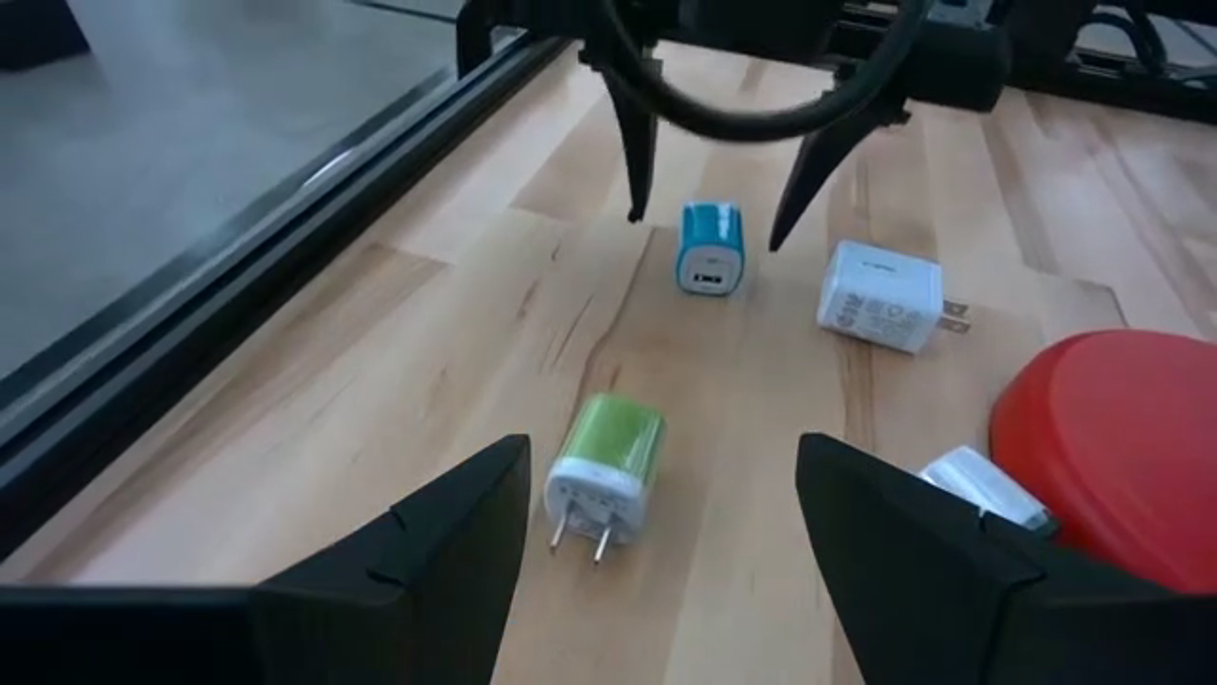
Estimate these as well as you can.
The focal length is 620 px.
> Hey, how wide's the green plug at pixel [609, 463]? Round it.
Somewhere near 3cm.
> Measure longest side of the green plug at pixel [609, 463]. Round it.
It's about 4cm long.
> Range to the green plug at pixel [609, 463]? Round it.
I'd say 17cm.
